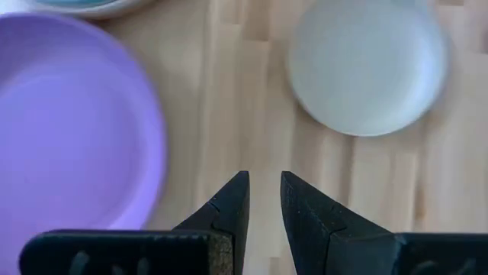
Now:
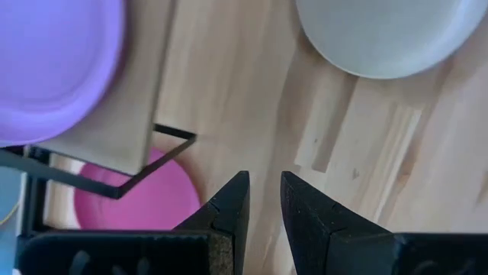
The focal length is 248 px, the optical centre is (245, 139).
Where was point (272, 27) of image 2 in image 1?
[271, 104]
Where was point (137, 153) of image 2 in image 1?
hidden
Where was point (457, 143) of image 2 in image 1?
[455, 179]
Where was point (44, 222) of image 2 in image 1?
out of view
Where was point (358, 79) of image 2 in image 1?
[356, 138]
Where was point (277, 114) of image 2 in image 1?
hidden
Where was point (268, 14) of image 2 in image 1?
[265, 94]
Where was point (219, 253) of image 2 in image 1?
on the gripper
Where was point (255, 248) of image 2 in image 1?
out of view
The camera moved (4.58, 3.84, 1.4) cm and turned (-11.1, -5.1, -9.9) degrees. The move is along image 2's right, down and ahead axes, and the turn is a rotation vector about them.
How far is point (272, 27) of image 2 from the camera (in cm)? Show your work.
Match in image 1: (271, 104)
Lens distortion: small
Without the rotation = (271, 104) rotated by (11.1, 5.1, 9.9) degrees = (306, 60)
Shift in x = 306 - 272 = 34 px
Pixels from centre = 306 - 245 = 61 px
Depth = (focal length * move right - pixels from centre * move ahead) / shift = (248 * 4.58 - 61 * 1.4) / 34 = (1135.84 - 85.4) / 34 = 1050.44 / 34 = 30.9 cm
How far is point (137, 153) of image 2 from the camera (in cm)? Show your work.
Match in image 1: hidden, so can't triangulate
Estimated depth ~ 20.4 cm
